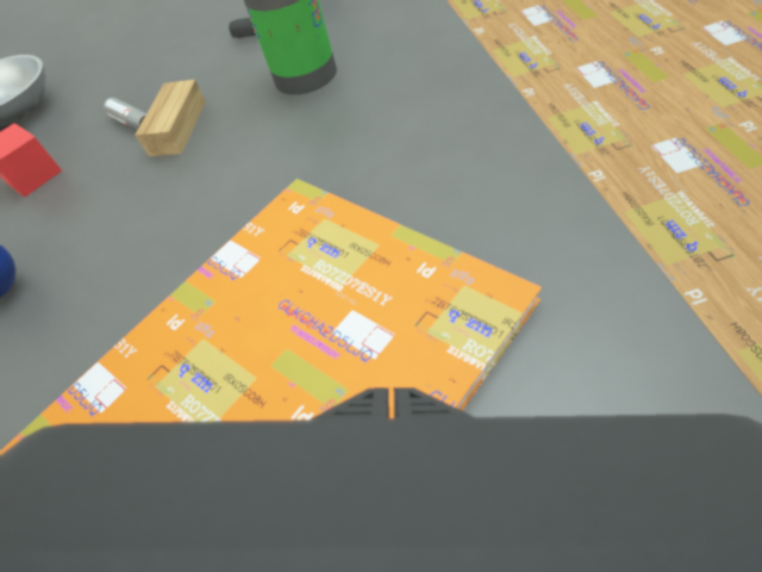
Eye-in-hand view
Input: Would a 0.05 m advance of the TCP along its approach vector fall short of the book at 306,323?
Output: Yes
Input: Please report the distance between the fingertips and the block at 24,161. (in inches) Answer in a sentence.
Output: The distance from the fingertips to the block at 24,161 is 14.1 in.
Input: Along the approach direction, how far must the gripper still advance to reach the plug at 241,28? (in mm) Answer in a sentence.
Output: The forward offset of the plug at 241,28 from the gripper's fingertips along the gripper's axis is 364 mm.
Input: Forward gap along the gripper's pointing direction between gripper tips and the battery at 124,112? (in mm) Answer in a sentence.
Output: The forward distance from the fingertips along the approach axis to the battery at 124,112 is 288 mm.
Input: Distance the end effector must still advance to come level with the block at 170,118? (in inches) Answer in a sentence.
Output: The approach depth from the fingertips to the block at 170,118 is about 10.2 in.
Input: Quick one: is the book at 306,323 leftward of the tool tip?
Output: Yes
